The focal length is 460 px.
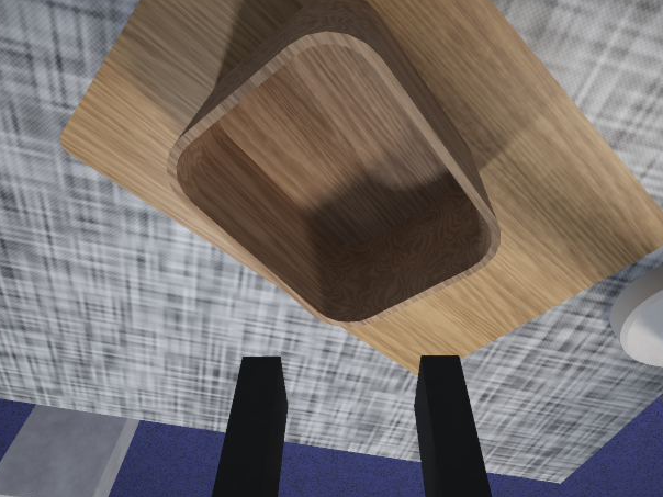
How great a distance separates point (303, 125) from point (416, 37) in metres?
0.071

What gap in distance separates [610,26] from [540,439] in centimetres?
36.5

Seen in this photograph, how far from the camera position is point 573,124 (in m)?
0.237

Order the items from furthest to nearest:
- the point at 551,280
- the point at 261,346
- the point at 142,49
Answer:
the point at 261,346 → the point at 551,280 → the point at 142,49

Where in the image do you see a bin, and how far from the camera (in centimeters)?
[336,169], 25.9 centimeters

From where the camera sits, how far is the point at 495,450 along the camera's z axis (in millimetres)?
448

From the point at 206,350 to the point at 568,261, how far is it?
27.3 centimetres

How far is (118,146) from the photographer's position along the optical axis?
0.262 metres

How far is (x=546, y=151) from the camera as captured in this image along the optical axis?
248 mm

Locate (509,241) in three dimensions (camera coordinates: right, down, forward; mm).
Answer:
(112, -4, 288)

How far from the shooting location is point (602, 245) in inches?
11.24

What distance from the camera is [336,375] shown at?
0.386m

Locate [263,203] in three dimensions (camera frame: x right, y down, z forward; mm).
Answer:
(-36, -24, 247)

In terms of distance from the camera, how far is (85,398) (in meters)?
0.428

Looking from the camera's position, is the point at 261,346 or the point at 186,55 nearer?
the point at 186,55

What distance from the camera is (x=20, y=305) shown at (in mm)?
352

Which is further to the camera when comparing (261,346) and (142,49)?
(261,346)

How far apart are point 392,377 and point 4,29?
336 millimetres
